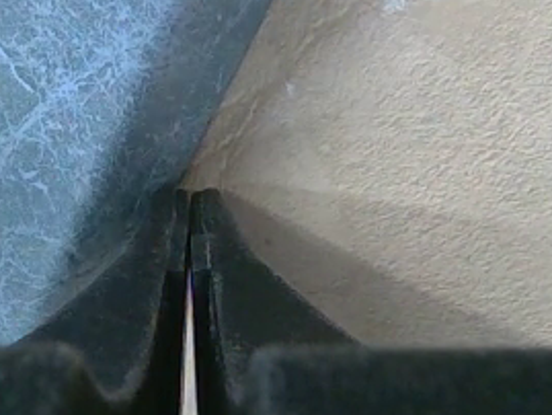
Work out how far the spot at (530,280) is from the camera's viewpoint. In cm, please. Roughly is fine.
The spot at (530,280) has a depth from the camera of 13 centimetres.
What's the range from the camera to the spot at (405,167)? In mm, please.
The distance from the camera to the spot at (405,167) is 137 millimetres.
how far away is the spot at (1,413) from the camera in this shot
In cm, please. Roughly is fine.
The depth of the spot at (1,413) is 3 centimetres.
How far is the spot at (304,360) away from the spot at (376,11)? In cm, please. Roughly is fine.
The direct distance between the spot at (304,360) and the spot at (376,11) works out to 10 centimetres.
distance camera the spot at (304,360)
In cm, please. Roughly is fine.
The distance between the lens and the spot at (304,360) is 4 centimetres.
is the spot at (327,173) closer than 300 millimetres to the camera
yes
